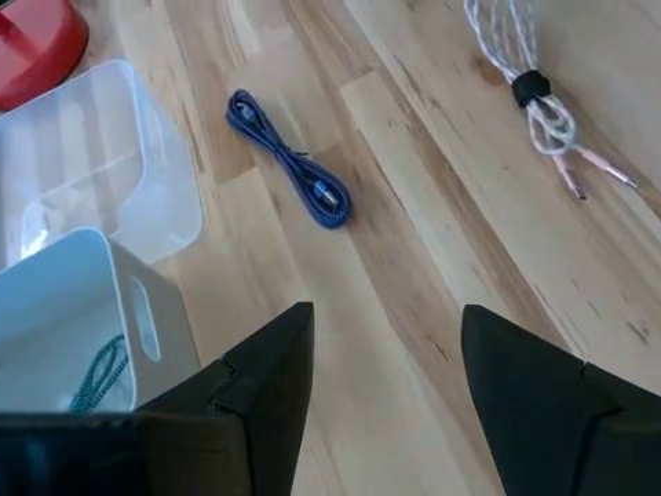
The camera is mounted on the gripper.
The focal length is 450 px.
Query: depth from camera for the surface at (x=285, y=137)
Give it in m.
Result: 0.380 metres
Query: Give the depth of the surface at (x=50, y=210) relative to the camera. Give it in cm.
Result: 43.4 centimetres
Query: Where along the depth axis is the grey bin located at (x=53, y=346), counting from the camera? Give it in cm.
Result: 36.4 centimetres
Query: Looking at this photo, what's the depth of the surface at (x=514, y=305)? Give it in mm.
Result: 270 millimetres
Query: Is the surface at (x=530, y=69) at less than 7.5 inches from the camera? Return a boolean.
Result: false
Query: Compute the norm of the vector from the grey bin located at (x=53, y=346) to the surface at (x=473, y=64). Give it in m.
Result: 0.403 metres
